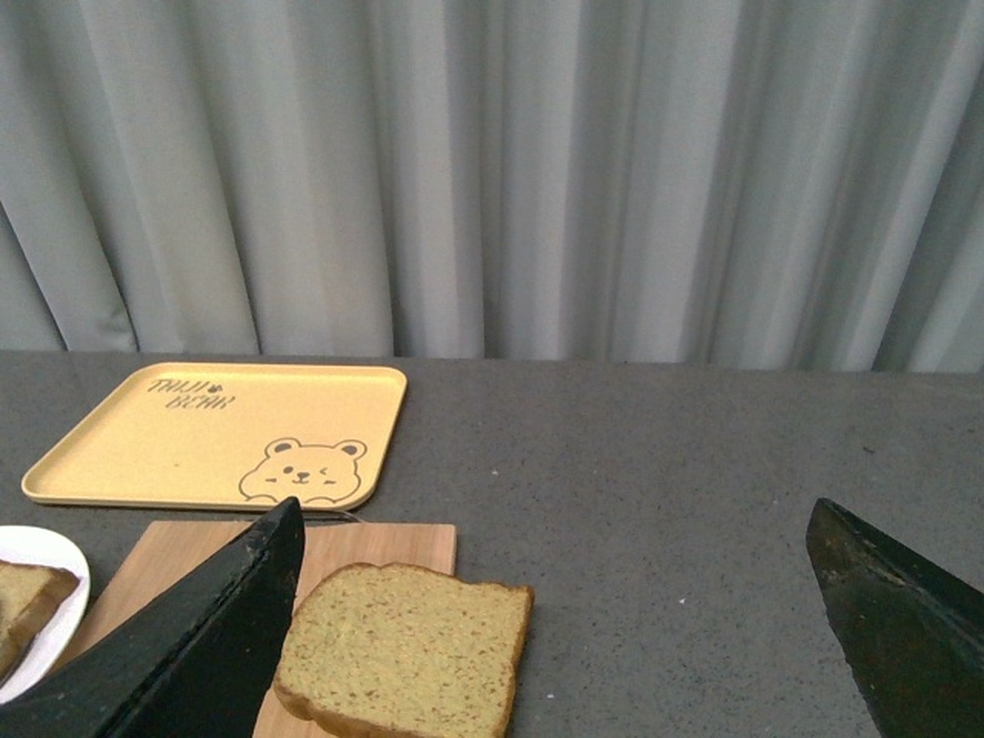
Measure the gap from the fingertips to the slice @ [397, 649]. Reply in plain English.
Measured at the fingertips, my distance to the slice @ [397, 649] is 302 mm.
